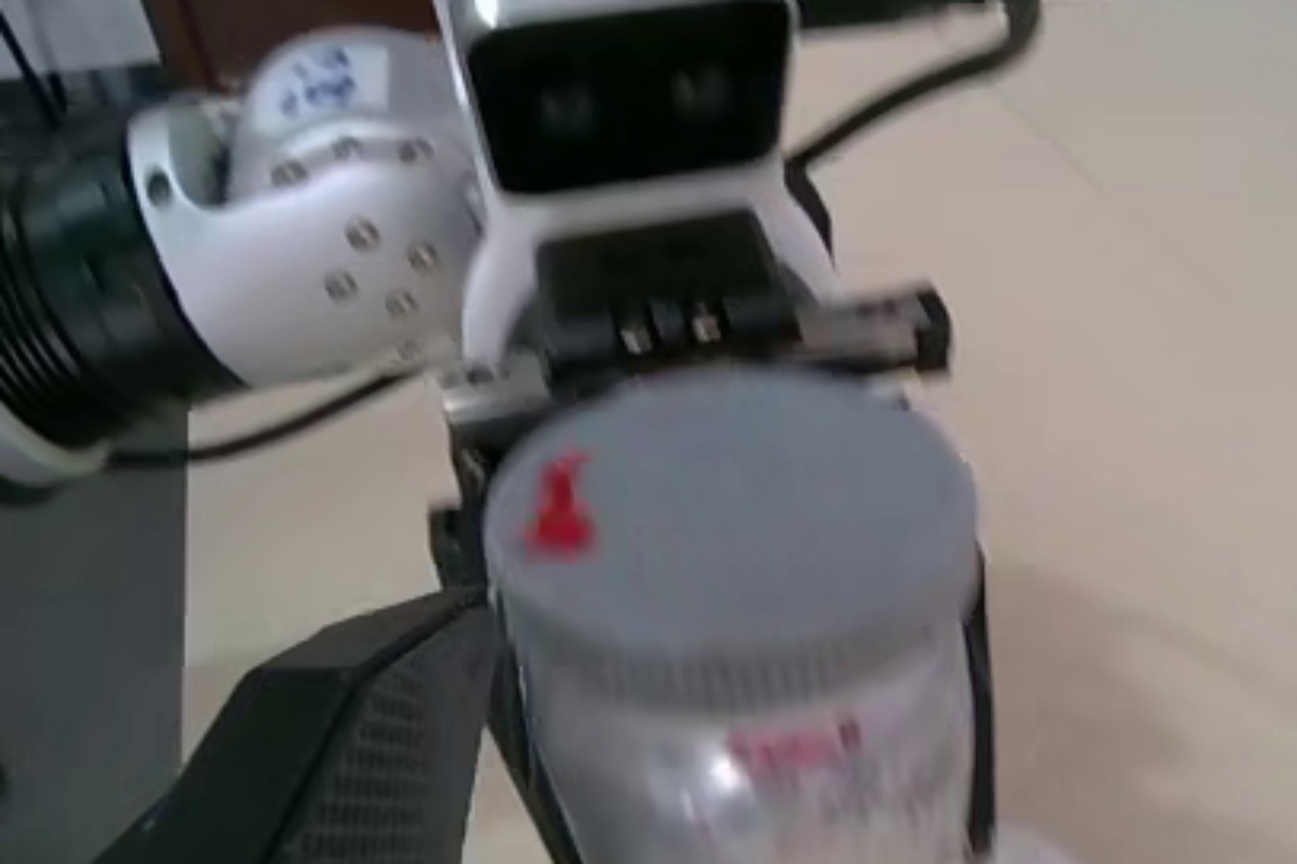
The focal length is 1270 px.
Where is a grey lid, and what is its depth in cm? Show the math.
Position in the image: (772, 537)
Endpoints: (489, 538), (973, 538)
Size in the image = 973 − 489 = 484 px
Physical size ≈ 4.2 cm
Depth = focal length × physical size ÷ size in the image = 1270 × 4.2 ÷ 484 = 11.0 cm
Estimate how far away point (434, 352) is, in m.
0.26
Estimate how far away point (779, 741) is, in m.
0.10
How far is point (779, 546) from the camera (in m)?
0.11
